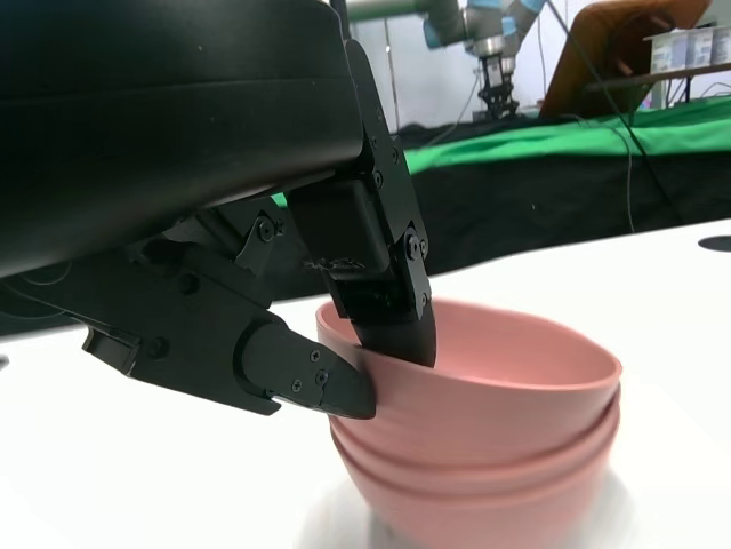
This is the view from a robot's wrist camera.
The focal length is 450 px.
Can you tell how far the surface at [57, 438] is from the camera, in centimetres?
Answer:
Roughly 30.9 centimetres.
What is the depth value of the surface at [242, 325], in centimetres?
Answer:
9.8 centimetres or so.
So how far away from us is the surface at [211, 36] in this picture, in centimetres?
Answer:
The camera is 6.1 centimetres from the surface at [211, 36].
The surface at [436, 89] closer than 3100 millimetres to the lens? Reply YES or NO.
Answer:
YES
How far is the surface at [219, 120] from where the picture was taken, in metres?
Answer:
0.063 metres from the camera.
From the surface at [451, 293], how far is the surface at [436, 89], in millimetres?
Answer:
~1528 millimetres
